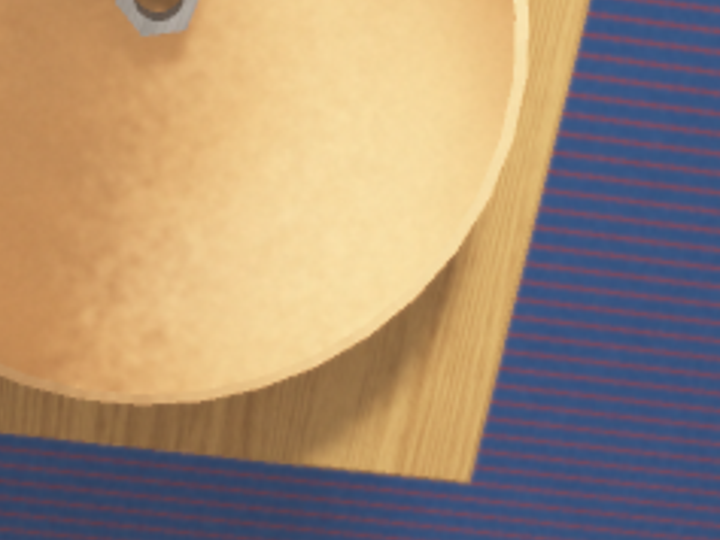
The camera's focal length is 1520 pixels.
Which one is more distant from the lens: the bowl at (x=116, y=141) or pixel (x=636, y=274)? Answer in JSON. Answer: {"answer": "pixel (x=636, y=274)"}
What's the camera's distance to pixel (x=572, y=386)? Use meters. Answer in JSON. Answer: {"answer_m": 1.45}
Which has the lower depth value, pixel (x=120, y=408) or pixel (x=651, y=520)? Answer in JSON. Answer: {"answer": "pixel (x=120, y=408)"}
